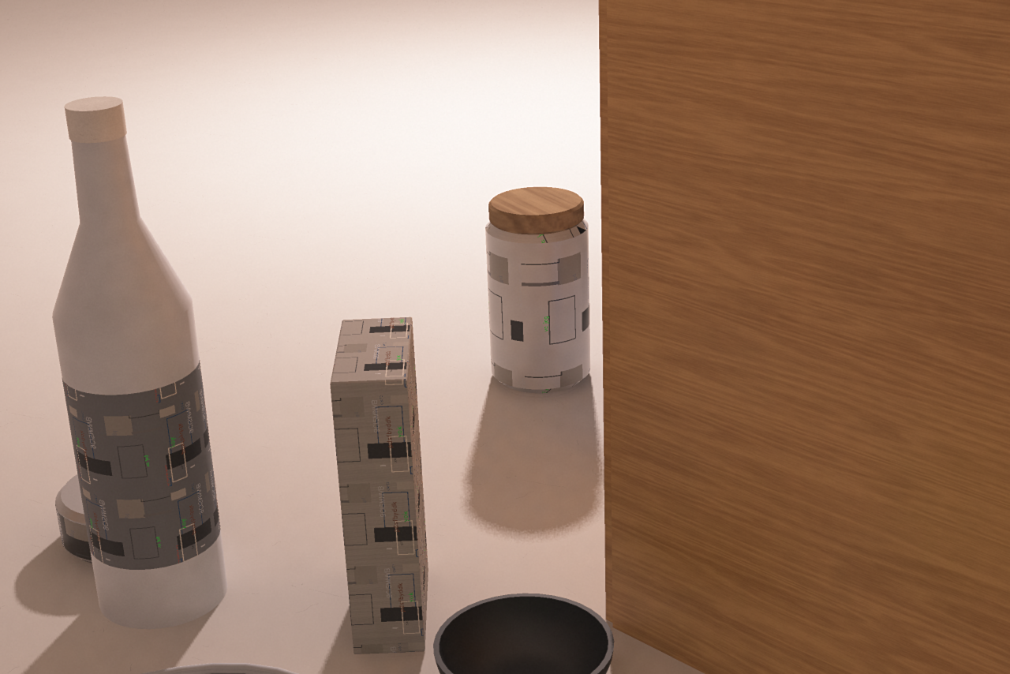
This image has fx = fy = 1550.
The camera sees the jar near (538, 289) at a depth of 113.0 cm.
When point (187, 257) and the bottle near (134, 395) are compared by distance to the camera, the closer is the bottle near (134, 395).
In camera coordinates, the box near (381, 484) has a depth of 82.2 cm.
The camera is separated from point (176, 590) by 89.0 cm.
The camera is separated from point (323, 389) by 119.0 cm.
The camera sees point (633, 102) at a depth of 74.8 cm.
From where the picture was taken, point (101, 270) is about 82.3 cm away.
